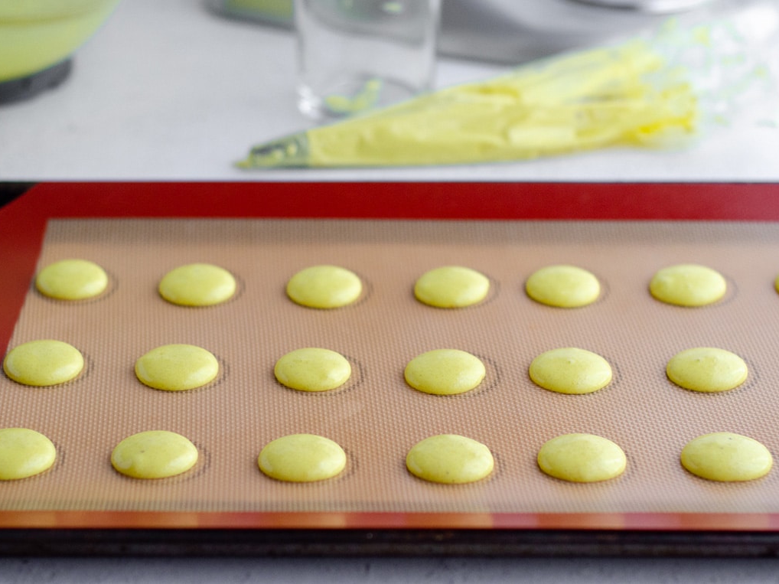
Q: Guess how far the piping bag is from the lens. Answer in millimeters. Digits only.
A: 885
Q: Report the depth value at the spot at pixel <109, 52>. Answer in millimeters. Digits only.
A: 1031
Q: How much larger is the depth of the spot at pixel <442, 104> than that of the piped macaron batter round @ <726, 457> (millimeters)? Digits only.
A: 261
